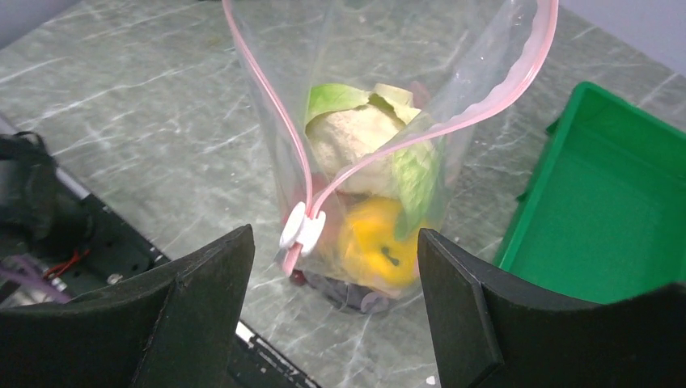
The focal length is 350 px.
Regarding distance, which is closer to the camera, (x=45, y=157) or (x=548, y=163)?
(x=45, y=157)

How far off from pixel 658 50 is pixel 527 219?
45.2 centimetres

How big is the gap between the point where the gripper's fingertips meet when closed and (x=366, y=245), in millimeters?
120

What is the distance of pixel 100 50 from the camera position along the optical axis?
0.475 metres

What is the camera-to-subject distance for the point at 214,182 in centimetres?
42.4

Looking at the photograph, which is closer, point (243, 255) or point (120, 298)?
point (120, 298)

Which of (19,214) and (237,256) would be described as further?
(19,214)

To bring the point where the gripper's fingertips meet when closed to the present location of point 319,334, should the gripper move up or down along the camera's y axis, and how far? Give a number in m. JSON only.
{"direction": "down", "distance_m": 0.133}

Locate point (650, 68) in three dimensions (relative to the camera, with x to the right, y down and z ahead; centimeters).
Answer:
(49.6, -20.5, 57.3)

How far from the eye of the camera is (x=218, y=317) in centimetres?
11.0

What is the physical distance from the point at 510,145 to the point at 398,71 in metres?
0.191

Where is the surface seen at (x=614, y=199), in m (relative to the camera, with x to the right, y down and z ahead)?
(0.361, 0.009, 0.473)

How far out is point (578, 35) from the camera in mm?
583

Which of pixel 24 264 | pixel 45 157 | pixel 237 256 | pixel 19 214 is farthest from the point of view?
pixel 24 264

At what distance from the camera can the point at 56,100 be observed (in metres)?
0.441

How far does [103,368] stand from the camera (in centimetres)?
6.0

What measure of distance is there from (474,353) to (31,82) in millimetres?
598

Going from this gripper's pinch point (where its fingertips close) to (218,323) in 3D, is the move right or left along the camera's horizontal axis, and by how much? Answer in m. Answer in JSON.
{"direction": "left", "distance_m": 0.035}

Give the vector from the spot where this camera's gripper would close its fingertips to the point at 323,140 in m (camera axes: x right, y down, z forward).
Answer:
(-0.013, -0.057, 0.107)

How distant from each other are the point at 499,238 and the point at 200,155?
386 millimetres

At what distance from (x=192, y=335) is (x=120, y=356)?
3.0cm

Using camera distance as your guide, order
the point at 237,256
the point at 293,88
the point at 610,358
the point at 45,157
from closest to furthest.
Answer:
1. the point at 610,358
2. the point at 237,256
3. the point at 45,157
4. the point at 293,88

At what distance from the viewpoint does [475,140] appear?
48.5 cm

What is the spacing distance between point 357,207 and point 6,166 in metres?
0.273

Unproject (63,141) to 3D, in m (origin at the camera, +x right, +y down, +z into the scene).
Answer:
(-0.348, -0.062, 0.423)

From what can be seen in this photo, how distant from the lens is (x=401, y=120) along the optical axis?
267mm

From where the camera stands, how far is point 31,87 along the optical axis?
0.445 m
